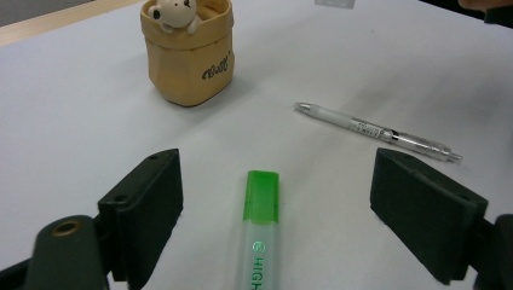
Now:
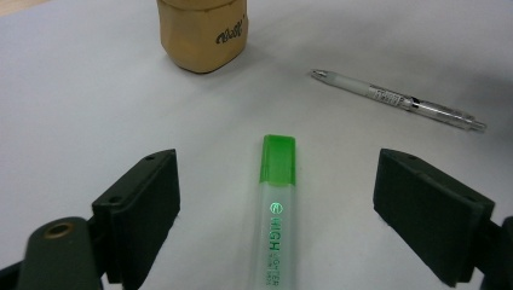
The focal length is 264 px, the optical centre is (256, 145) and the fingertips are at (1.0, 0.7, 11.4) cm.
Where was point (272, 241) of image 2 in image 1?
[254, 282]
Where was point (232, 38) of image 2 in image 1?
[218, 73]
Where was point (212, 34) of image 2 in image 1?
[198, 71]
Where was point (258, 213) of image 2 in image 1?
[241, 250]
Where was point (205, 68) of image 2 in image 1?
[192, 101]
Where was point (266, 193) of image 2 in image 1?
[249, 232]
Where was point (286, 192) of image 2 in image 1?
[268, 230]
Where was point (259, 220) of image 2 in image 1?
[242, 259]
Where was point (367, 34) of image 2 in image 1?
[349, 67]
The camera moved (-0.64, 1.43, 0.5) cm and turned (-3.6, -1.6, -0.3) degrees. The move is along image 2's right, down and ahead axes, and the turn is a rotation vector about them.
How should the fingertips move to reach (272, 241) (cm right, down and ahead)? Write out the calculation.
Same point in image 1: (254, 282)
Lens distortion: small
Corrected for the turn = (254, 282) rotated by (3.6, 1.6, 0.3) degrees = (261, 262)
Shift in y = 262 - 241 = 21 px
Pixels from centre = 262 - 145 = 117 px
Depth = (focal length · move down - pixels from centre · move ahead) / shift = (264 · 1.43 - 117 · 0.5) / 21 = (377.52 - 58.5) / 21 = 319.02 / 21 = 15.2 cm
Right of the camera = (x - centre x) · depth / focal length = (272 - 256) · 15.2 / 264 = 0.9 cm
Down from the camera = (y - centre y) · depth / focal length = (241 - 145) · 15.2 / 264 = 5.5 cm
Offset = (right, down, depth) - fingertips = (0.9, 5.5, 15.2) - (1.0, 0.7, 11.4) = (-0.1, 4.8, 3.8) cm
Between the fingers? no
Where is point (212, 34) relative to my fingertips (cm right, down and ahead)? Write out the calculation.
Same point in image 1: (198, 71)
Lens distortion: small
Corrected for the turn = (198, 71) rotated by (3.6, 1.6, 0.3) degrees = (205, 53)
Shift in y = 53 - 34 = 19 px
Pixels from centre = 53 - 145 = -92 px
Depth = (focal length · move down - pixels from centre · move ahead) / shift = (264 · 1.43 - (-92) · 0.5) / 19 = (377.52 - (-46)) / 19 = 423.52 / 19 = 22.3 cm
Right of the camera = (x - centre x) · depth / focal length = (212 - 256) · 22.3 / 264 = -3.7 cm
Down from the camera = (y - centre y) · depth / focal length = (34 - 145) · 22.3 / 264 = -9.4 cm
Offset = (right, down, depth) - fingertips = (-3.7, -9.4, 22.3) - (1.0, 0.7, 11.4) = (-4.7, -10.1, 10.9) cm
Between the fingers? no
